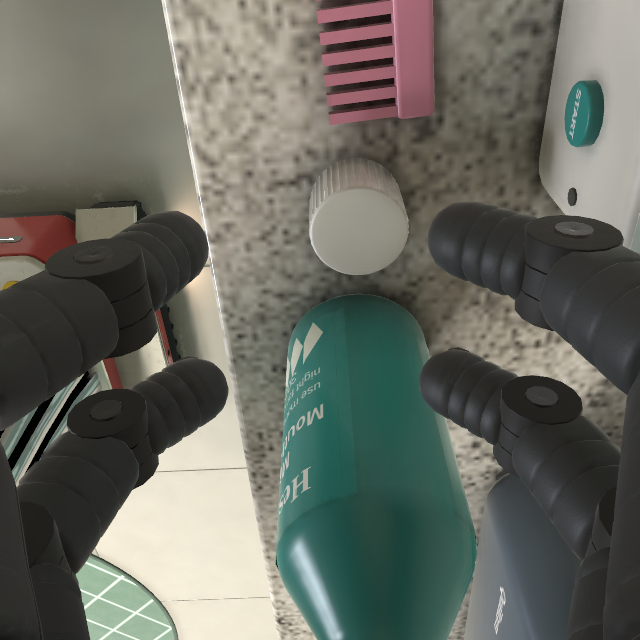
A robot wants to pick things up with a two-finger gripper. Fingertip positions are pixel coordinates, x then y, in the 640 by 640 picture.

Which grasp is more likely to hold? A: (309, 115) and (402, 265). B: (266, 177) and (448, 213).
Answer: B

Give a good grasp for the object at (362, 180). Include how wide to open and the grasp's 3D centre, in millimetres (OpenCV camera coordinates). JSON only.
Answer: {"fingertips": [[292, 199], [419, 204]], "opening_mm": 47, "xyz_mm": [13, -43, 219]}

